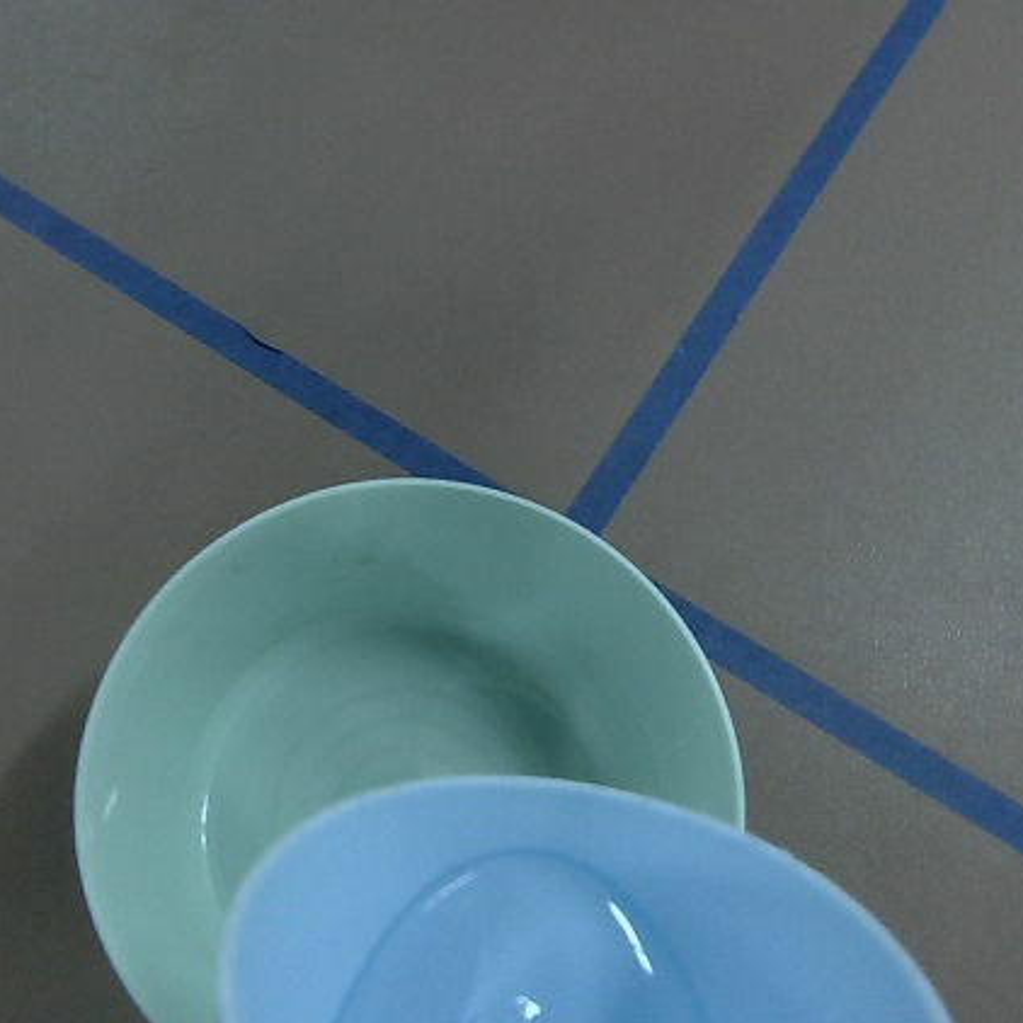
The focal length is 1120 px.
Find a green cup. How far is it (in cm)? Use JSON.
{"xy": [374, 636], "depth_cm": 24.9}
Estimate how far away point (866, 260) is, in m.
0.30
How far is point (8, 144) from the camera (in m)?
0.31
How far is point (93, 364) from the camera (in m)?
0.28
